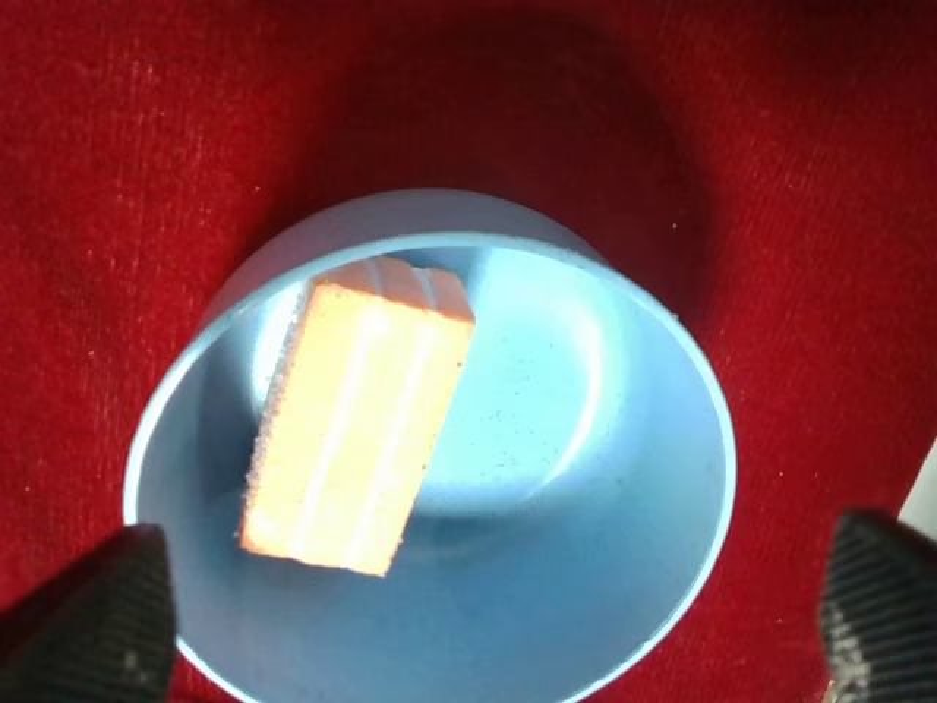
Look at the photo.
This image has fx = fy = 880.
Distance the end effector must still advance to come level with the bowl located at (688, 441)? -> About 6.2 cm
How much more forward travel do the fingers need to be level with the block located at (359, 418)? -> About 6.1 cm
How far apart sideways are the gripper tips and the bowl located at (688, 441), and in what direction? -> Right: 4.1 cm
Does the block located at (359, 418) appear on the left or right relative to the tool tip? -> Left
